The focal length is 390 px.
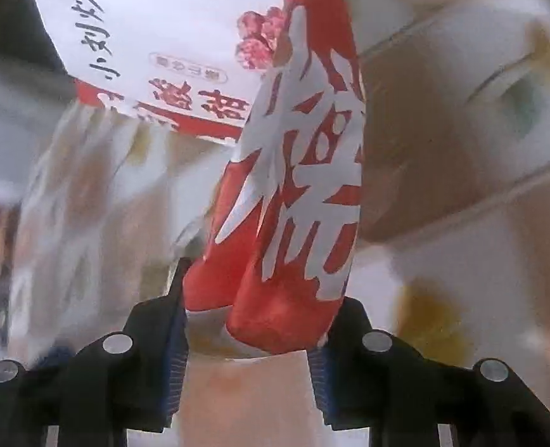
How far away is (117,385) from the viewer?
0.071 metres

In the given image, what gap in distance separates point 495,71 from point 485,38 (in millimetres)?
16

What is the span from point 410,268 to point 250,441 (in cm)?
9.1

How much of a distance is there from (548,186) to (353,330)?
7.4 centimetres

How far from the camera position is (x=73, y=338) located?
0.247 m

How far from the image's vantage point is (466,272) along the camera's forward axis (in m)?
0.109

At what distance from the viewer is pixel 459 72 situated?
124mm

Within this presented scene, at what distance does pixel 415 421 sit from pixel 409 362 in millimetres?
16

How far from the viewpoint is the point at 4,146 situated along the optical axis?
1.156 meters

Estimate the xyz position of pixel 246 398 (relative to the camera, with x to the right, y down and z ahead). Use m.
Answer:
(-0.011, 0.071, 0.147)

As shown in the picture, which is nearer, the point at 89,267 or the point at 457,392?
the point at 457,392

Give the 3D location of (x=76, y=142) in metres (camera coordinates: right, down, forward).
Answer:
(-0.194, -0.075, 0.342)

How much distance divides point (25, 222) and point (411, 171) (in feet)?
1.415

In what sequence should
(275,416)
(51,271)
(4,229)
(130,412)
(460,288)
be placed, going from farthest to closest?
(4,229) > (51,271) > (275,416) > (460,288) > (130,412)

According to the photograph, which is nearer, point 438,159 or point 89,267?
point 438,159

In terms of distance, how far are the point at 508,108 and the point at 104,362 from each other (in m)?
0.137

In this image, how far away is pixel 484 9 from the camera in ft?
0.395

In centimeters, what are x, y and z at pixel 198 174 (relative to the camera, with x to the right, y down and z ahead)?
(-4.1, -2.6, 20.4)

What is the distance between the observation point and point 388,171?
0.135 m

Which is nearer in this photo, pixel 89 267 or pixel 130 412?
pixel 130 412

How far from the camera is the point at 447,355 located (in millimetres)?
106

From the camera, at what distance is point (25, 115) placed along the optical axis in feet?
4.108

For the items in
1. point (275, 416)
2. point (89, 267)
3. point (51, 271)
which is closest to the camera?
point (275, 416)
